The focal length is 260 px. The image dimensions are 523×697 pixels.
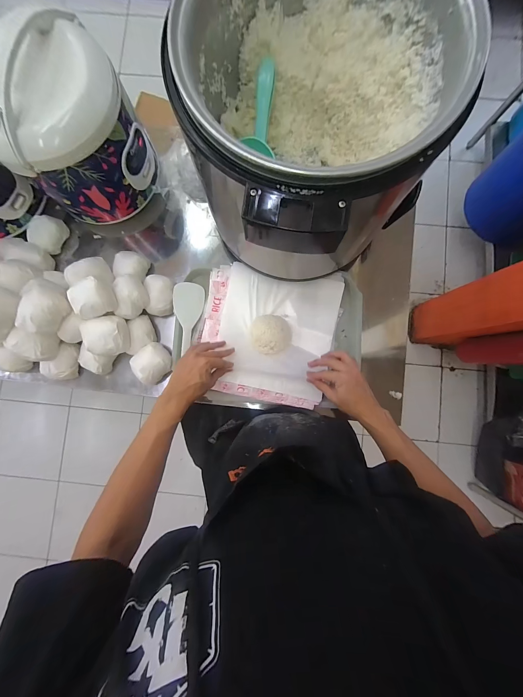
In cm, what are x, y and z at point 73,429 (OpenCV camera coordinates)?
(-143.0, 61.8, 197.2)

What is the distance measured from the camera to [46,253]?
1.949 feet

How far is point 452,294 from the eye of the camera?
1.171 metres

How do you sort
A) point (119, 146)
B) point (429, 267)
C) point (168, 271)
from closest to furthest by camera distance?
point (119, 146)
point (168, 271)
point (429, 267)

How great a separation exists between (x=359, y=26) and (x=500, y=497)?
1.685 meters

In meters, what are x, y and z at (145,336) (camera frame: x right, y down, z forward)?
(-0.253, -0.026, 0.569)

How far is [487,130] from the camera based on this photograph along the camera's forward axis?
1.364m

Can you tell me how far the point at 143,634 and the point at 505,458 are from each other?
158.0 cm

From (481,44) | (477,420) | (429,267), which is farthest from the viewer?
(429,267)

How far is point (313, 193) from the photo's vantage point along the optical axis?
0.293 metres

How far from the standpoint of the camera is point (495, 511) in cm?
119.2

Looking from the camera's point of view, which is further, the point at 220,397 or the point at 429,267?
the point at 429,267

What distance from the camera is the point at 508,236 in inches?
44.84

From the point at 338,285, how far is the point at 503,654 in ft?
1.875

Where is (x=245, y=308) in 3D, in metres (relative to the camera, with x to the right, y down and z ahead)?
(-0.037, -0.091, 0.587)

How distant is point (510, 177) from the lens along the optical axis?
104.2 cm

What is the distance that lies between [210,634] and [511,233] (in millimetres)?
1614

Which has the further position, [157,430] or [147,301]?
[147,301]

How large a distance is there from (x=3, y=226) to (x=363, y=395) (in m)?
0.818

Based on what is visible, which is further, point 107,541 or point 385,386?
point 385,386

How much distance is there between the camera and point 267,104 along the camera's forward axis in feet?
1.432

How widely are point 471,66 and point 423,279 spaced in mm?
1593

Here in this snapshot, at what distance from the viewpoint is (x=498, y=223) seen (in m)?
1.170
